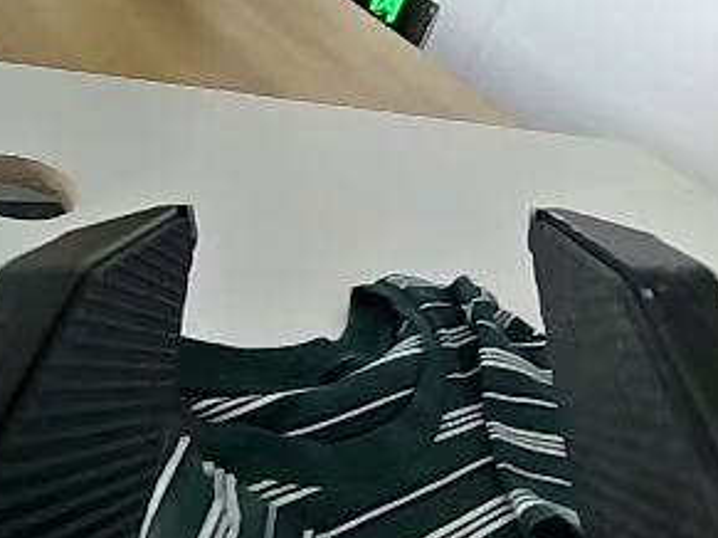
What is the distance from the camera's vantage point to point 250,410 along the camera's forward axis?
0.250 m

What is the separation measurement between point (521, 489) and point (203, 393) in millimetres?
121

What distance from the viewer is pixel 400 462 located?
0.264 metres

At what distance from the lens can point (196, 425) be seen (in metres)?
0.237

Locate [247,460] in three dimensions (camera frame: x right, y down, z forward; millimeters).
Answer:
(-33, 57, 234)

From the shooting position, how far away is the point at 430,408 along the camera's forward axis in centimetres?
29.0

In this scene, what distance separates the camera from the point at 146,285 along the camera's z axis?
8.7 cm

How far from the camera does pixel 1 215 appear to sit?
293 mm

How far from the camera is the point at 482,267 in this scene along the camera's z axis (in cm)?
42.9

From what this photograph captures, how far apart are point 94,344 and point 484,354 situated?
0.275m

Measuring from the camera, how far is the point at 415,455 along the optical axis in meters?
0.271

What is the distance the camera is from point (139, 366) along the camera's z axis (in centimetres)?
8.4

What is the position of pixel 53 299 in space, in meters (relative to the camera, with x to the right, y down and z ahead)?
(-0.028, 0.003, 0.070)

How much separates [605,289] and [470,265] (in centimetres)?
35.2

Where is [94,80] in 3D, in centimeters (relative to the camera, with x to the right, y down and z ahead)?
(-15.0, -10.8, 42.1)
